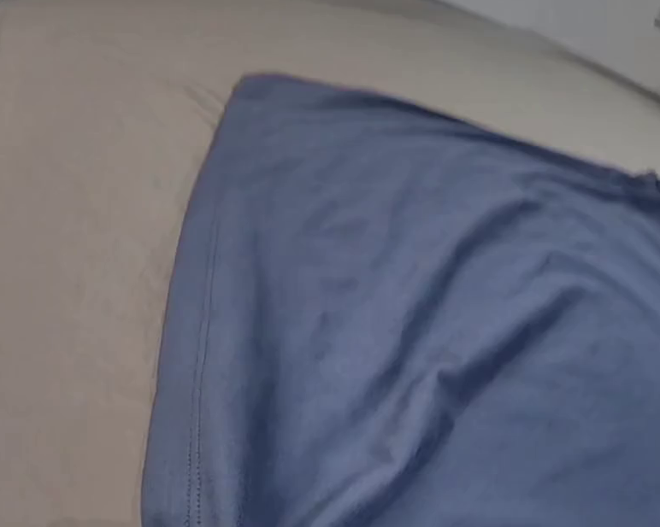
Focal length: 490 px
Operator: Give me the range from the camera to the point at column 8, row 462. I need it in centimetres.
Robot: The depth is 15.4 centimetres.
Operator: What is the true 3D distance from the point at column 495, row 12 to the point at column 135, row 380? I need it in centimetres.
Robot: The distance is about 139.2 centimetres.
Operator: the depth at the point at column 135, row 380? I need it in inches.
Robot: 7.8 inches from the camera.
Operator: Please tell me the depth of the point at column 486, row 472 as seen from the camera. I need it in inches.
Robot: Approximately 7.7 inches.
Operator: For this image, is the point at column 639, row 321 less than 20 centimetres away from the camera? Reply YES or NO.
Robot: NO
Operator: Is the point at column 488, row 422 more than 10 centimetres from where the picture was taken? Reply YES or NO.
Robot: YES
